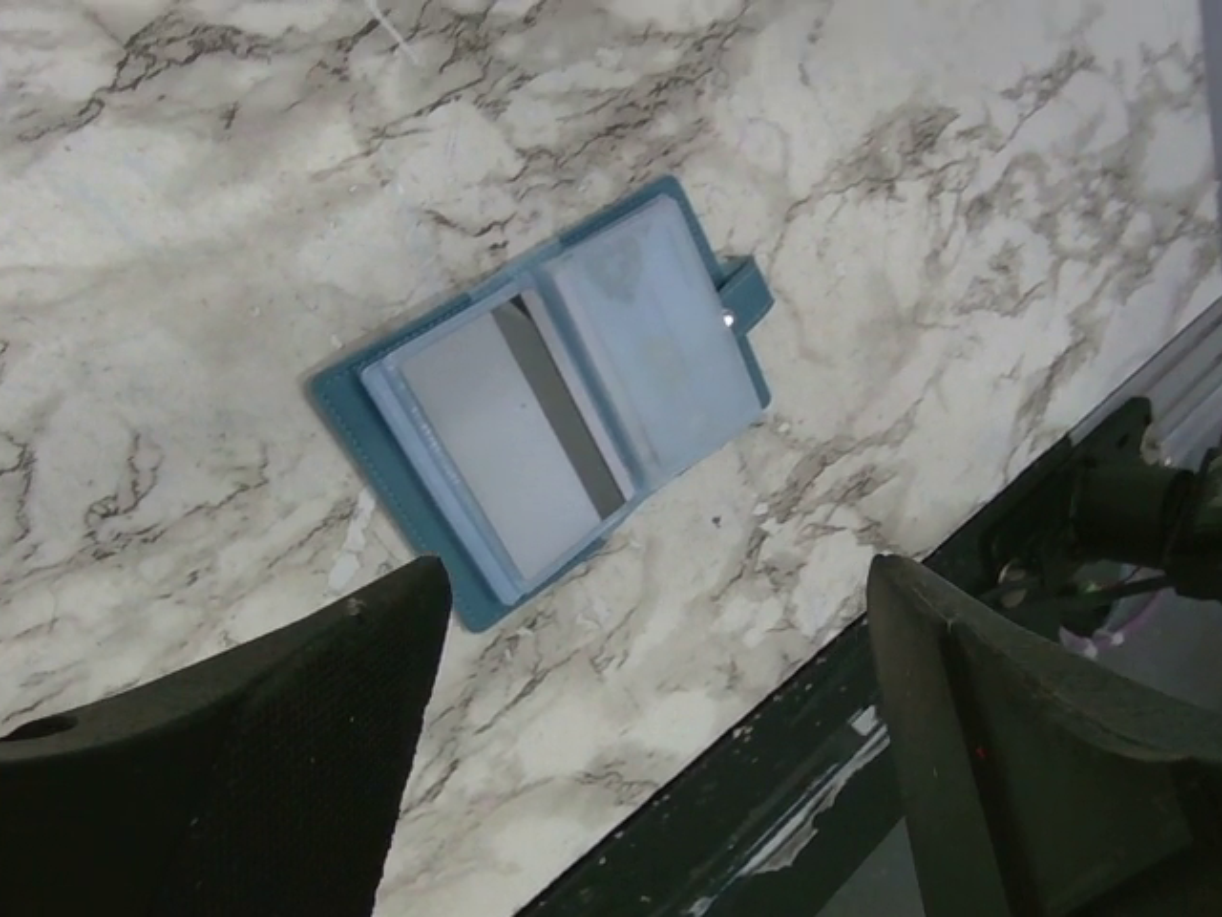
The estimated width of the teal card holder is 0.096m.
